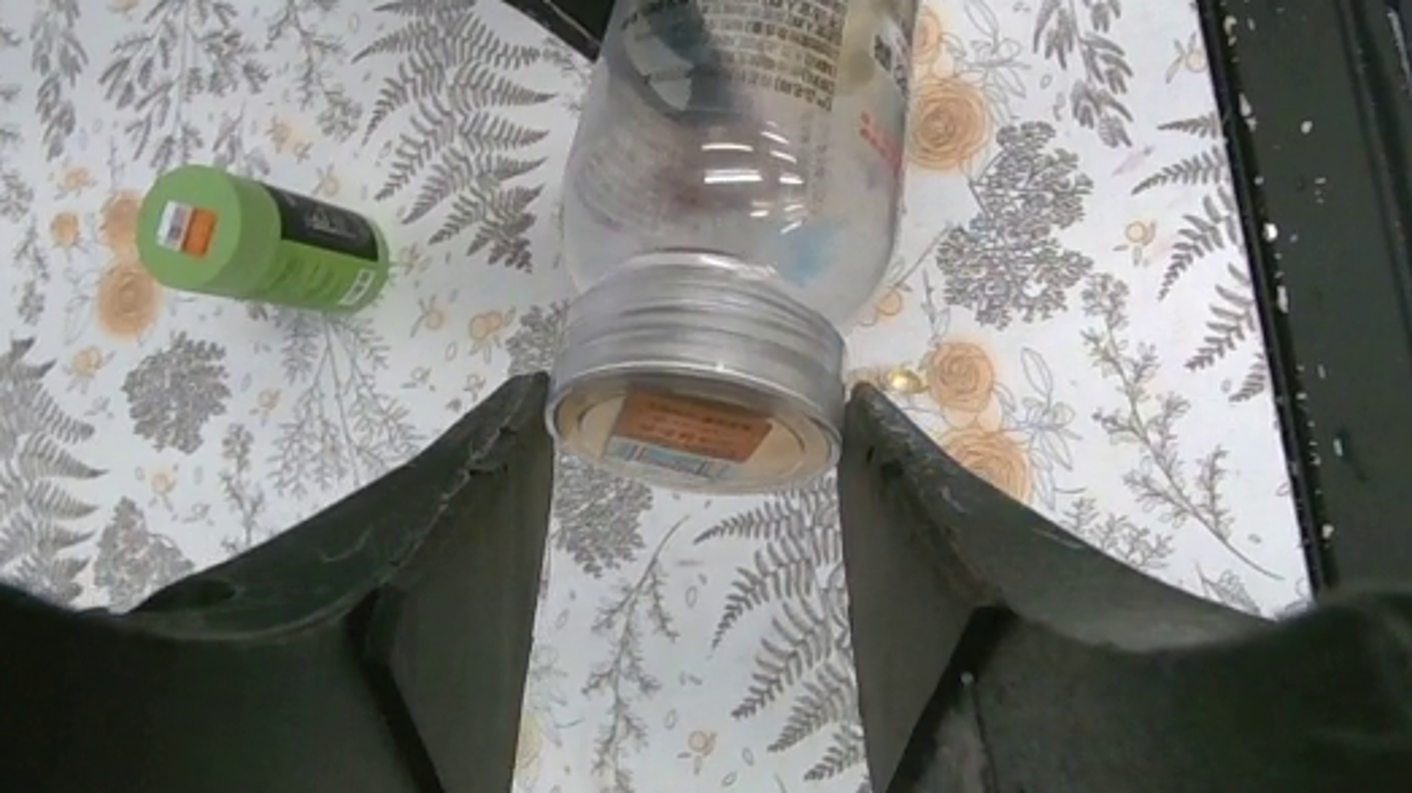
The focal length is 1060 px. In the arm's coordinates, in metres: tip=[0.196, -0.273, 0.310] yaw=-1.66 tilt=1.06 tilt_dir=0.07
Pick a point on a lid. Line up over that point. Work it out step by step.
Lid: at (697, 381)
Spot straight below the gripper: (692, 407)
Offset right in the image: about 0.008 m
Offset up in the image: about 0.003 m
Image right, in the arm's axes = (cos(yaw), sin(yaw)) = (cos(-1.66), sin(-1.66)) = (-0.089, -0.996)
Image up, in the arm's axes = (-sin(yaw), cos(yaw)) = (0.996, -0.089)
Move = offset right * image right + offset up * image up = 0.008 * (-0.089, -0.996) + 0.003 * (0.996, -0.089) = (0.002, -0.008) m
Target = tip + move = (0.196, -0.273) + (0.002, -0.008) = (0.198, -0.281) m
Distance to move = sqrt(0.002^2 + (-0.008)^2) = 0.008 m
Lined up already (within 0.02 m)? 0.008 < 0.02, so yes
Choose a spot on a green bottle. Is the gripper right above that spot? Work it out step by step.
Green bottle: at (220, 233)
Spot straight below the gripper: (692, 407)
Offset right in the image: about -0.243 m
Offset up in the image: about 0.076 m
Image right, in the arm's axes = (cos(yaw), sin(yaw)) = (cos(-1.66), sin(-1.66)) = (-0.089, -0.996)
Image up, in the arm's axes = (-sin(yaw), cos(yaw)) = (0.996, -0.089)
Move = offset right * image right + offset up * image up = -0.243 * (-0.089, -0.996) + 0.076 * (0.996, -0.089) = (0.097, 0.235) m
Target = tip + move = (0.196, -0.273) + (0.097, 0.235) = (0.293, -0.038) m
Distance to move = sqrt(0.097^2 + 0.235^2) = 0.254 m
Lined up (within 0.02 m)? 0.254 >= 0.02, so no
